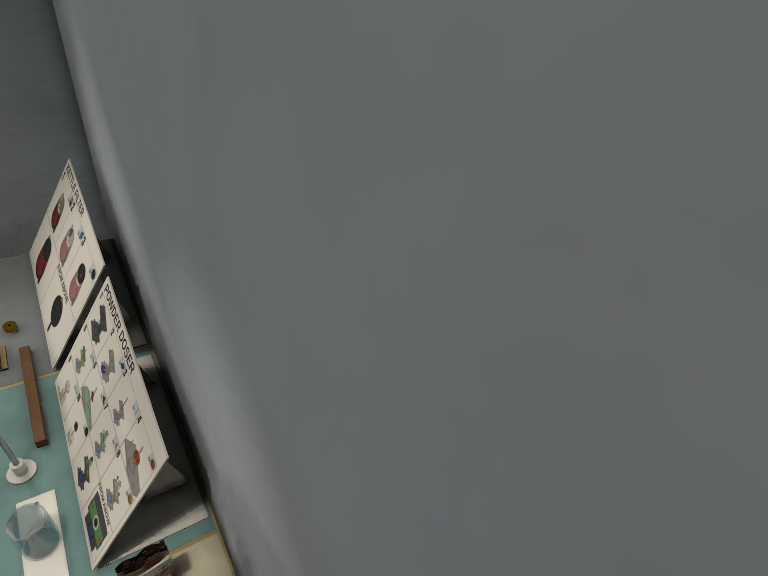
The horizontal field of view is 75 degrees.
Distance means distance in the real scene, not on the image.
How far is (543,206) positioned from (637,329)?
0.097ft

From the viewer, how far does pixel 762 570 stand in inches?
3.21

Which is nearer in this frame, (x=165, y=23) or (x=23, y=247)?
(x=165, y=23)

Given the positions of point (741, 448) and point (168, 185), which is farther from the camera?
point (168, 185)

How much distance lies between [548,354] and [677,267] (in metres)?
0.036

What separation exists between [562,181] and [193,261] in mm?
415

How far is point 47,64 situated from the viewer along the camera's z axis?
1192 millimetres

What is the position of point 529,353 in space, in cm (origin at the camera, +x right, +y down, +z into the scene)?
(3.4, 1.5, 11.5)

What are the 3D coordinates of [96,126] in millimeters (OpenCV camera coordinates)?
(-568, -319, 981)

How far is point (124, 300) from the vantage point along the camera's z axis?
4.143 feet

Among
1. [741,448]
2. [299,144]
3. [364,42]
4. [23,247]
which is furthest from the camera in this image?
[23,247]

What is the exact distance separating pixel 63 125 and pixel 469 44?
1.511m

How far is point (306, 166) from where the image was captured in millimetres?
192

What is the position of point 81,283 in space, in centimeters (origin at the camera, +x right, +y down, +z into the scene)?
(-63.7, -0.9, 104.6)

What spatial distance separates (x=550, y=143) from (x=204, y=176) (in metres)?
0.288

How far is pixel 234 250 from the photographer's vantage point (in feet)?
1.044

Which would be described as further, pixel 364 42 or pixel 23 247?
pixel 23 247

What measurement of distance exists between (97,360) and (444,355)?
978mm

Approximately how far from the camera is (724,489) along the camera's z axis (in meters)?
0.083

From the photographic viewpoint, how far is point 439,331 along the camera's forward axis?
0.144 m

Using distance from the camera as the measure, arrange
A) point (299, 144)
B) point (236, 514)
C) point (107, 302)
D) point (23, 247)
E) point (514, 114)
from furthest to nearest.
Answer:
point (23, 247)
point (107, 302)
point (236, 514)
point (299, 144)
point (514, 114)

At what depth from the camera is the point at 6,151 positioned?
49.85 inches

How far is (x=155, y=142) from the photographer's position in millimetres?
462
